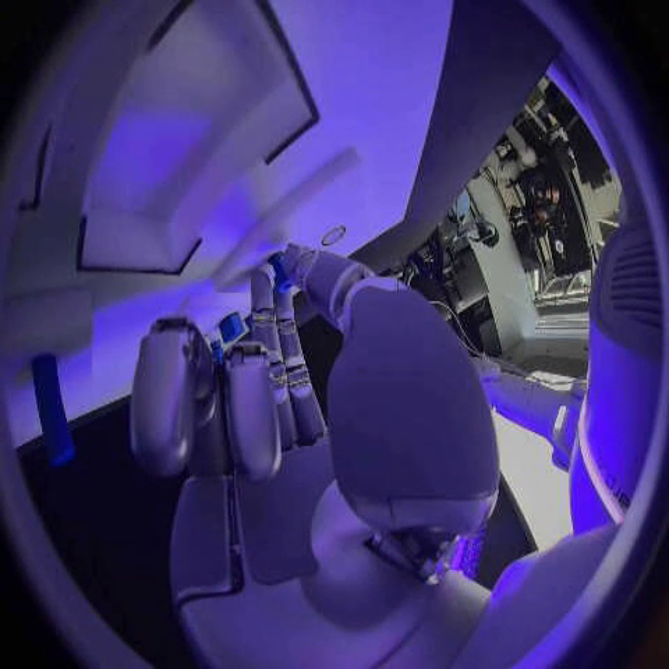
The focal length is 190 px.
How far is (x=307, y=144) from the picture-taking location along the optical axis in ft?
0.208

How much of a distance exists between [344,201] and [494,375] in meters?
0.484

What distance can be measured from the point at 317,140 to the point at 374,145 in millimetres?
38

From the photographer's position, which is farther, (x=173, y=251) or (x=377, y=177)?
(x=377, y=177)

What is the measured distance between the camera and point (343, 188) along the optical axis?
105 millimetres

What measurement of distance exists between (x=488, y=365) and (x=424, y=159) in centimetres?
44.9

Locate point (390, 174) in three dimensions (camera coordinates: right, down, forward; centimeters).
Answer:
(4.4, -9.2, 11.5)

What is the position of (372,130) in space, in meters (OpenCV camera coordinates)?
(0.021, -0.081, 0.072)

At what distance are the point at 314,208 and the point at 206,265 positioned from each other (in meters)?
0.069

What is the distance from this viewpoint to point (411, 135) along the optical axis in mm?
84

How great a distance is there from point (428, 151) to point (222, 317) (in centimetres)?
21.0

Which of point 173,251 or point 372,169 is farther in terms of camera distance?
point 372,169

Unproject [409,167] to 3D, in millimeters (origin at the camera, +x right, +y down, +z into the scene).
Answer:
(61, -102, 116)

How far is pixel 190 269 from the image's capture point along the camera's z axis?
8.4 centimetres

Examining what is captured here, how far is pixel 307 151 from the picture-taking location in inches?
2.61

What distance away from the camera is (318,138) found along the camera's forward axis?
0.209 feet

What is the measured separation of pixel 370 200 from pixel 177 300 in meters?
0.152

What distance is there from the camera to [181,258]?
0.054m

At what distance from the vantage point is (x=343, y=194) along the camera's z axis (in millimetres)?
110

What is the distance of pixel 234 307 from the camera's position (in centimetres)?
16.1
